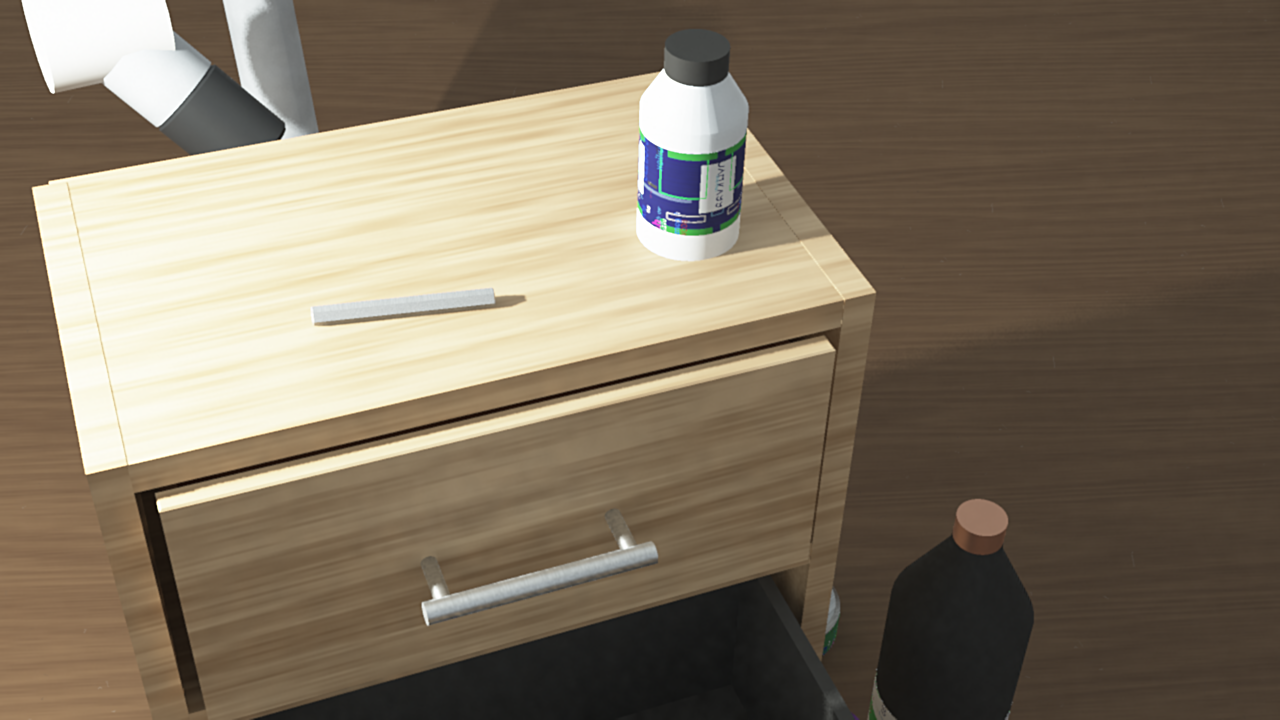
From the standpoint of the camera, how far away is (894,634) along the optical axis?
40.01 inches

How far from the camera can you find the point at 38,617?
1.294 m

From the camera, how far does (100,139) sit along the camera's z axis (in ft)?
5.922

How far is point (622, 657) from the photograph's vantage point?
0.968 m

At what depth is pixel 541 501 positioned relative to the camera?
2.550 ft

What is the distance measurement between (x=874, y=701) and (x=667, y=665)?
166 mm

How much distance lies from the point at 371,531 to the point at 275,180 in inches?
8.17

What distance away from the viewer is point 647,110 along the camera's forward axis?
0.768m

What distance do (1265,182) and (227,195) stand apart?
4.303 ft

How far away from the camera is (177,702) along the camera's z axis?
2.589 feet

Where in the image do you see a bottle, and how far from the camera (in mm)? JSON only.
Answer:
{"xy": [692, 150], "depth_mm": 763}

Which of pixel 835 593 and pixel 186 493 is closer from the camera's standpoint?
pixel 186 493

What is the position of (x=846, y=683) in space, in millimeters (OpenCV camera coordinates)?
(158, 247, 1263)

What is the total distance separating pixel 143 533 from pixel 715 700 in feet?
1.380

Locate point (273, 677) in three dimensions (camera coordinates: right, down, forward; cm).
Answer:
(-17.4, 15.1, 78.6)

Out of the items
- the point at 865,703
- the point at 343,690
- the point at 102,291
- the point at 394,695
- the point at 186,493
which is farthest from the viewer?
the point at 865,703

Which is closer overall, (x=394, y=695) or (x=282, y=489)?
(x=282, y=489)

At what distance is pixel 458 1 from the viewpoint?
205.8cm
